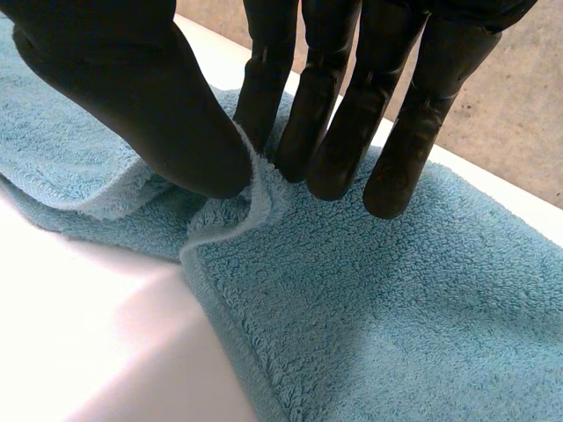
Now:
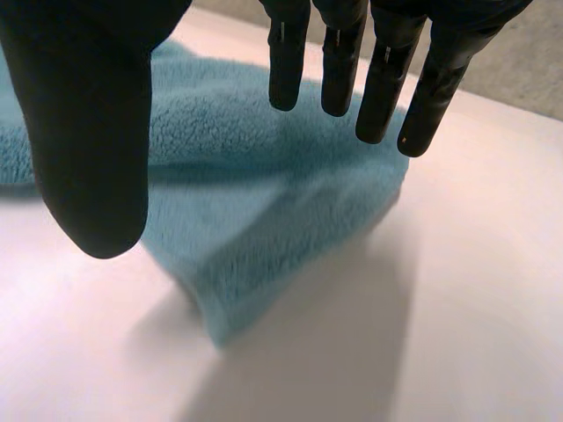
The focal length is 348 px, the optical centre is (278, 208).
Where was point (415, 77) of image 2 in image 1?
[503, 181]
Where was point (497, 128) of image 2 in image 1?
out of view
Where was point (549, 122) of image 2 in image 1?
out of view
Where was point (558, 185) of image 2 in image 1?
out of view
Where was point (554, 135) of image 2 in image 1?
out of view
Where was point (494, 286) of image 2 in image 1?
out of view
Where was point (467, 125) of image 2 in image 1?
out of view
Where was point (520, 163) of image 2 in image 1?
out of view
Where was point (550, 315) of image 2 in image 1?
out of view
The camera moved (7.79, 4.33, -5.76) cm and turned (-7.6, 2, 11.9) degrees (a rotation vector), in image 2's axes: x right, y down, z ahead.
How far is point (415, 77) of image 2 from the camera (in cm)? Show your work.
Match in image 1: (503, 181)
Lens distortion: small
With the camera's turn undone = (503, 181) rotated by (7.6, -2, -11.9) degrees = (477, 90)
Parallax in x = 477 - 415 = 62 px
Pixels from centre = 477 - 278 = 199 px
Depth = (focal length × move right - pixels from centre × move ahead) / parallax = (348 × 7.79 - 199 × (-5.76)) / 62 = (2710.92 - (-1146.24)) / 62 = 3857.16 / 62 = 62.2 cm
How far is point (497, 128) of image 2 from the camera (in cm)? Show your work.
Match in image 1: out of view, so can't triangulate
Depth ≈ 46.4 cm
